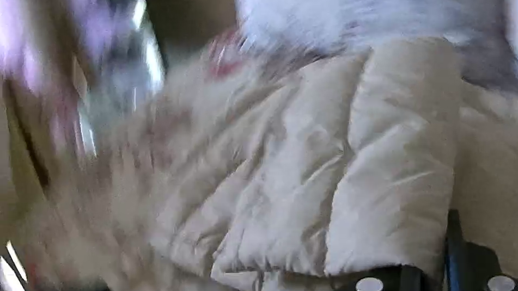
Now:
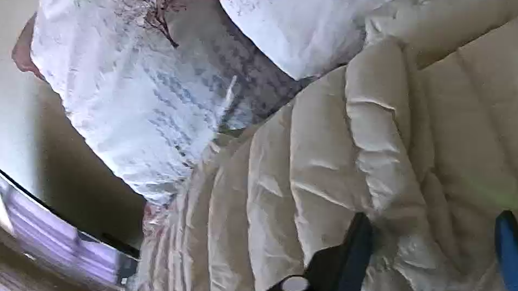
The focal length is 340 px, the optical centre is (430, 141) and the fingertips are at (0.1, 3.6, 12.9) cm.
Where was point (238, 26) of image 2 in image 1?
[508, 2]
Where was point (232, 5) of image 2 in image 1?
out of view
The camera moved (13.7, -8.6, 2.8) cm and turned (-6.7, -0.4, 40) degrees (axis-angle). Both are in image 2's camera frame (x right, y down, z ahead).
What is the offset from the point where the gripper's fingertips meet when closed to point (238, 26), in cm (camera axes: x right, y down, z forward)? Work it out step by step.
Match in image 1: (508, 2)
Lens distortion: too large to triangulate
Estimated depth ≈ 26.4 cm
Right of the camera ≈ -17.8 cm
Down from the camera ≈ -10.6 cm
From the fingertips = (right, down, depth) - fingertips = (-17.8, -10.6, 26.4) - (0.1, 3.6, 12.9) = (-17.9, -14.2, 13.5) cm
Between the fingers? no
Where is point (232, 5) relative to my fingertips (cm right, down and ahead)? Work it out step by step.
Match in image 1: out of view, so can't triangulate
Estimated depth ≈ 24.2 cm
Right of the camera ≈ -17.3 cm
Down from the camera ≈ -11.8 cm
From the fingertips = (right, down, depth) - fingertips = (-17.3, -11.8, 24.2) - (0.1, 3.6, 12.9) = (-17.4, -15.4, 11.3) cm
Between the fingers? no
